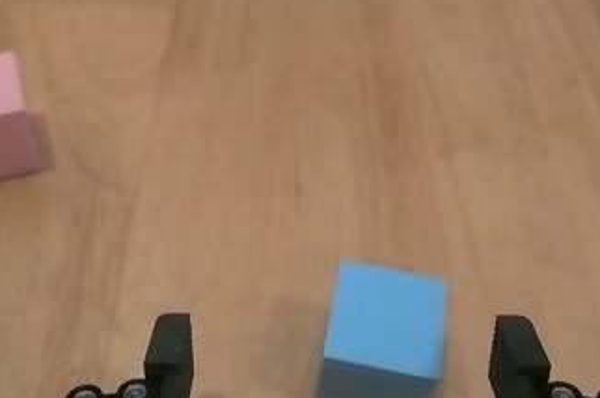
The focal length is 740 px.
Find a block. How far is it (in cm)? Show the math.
Position in the image: (388, 328)
Edge pixels: (326, 333), (442, 355)
Size in the image = sqrt((442 - 326)^2 + (355 - 333)^2) = 118 px
True size ≈ 3.0 cm
Distance = focal length * true size / size in the image = 740 * 3.0 / 118 = 18.8 cm
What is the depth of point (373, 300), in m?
0.195
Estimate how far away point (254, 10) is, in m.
0.329
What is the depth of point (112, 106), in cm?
28.1
